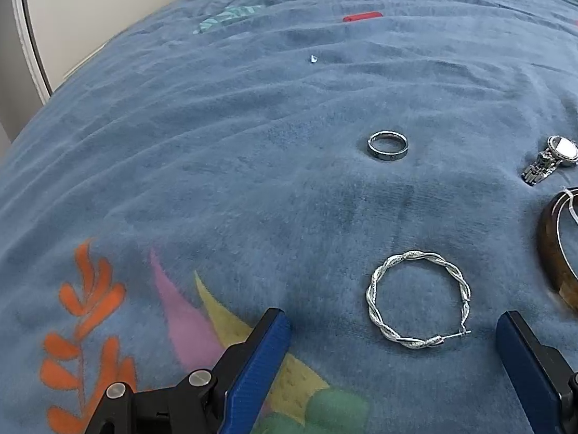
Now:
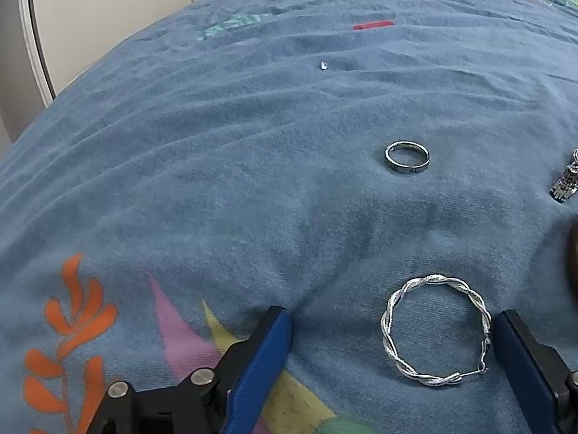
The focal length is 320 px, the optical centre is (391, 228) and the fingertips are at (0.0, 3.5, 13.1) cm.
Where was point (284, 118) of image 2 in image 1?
[277, 113]
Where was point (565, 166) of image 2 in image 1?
[538, 153]
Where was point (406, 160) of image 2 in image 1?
[386, 148]
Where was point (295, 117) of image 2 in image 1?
[287, 112]
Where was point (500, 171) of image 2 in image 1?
[474, 157]
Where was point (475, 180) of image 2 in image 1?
[449, 166]
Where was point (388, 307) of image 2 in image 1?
[373, 280]
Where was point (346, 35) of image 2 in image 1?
[336, 27]
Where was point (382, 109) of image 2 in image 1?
[366, 102]
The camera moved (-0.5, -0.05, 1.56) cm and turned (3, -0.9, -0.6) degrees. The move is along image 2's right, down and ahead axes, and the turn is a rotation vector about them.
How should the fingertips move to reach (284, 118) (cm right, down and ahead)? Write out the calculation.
Match in image 1: (277, 113)
Lens distortion: too large to triangulate
Depth by eye ≈ 15.5 cm
Right of the camera ≈ -5.6 cm
Down from the camera ≈ -5.7 cm
Offset = (right, down, depth) - fingertips = (-5.6, -5.7, 15.5) - (0.0, 3.5, 13.1) = (-5.6, -9.2, 2.4) cm
Between the fingers? no
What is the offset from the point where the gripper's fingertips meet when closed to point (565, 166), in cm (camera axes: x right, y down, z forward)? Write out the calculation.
Match in image 1: (538, 153)
Lens distortion: too large to triangulate
Depth by eye ≈ 15.6 cm
Right of the camera ≈ 9.6 cm
Down from the camera ≈ -3.4 cm
Offset = (right, down, depth) - fingertips = (9.6, -3.4, 15.6) - (0.0, 3.5, 13.1) = (9.6, -6.9, 2.5) cm
Between the fingers? no
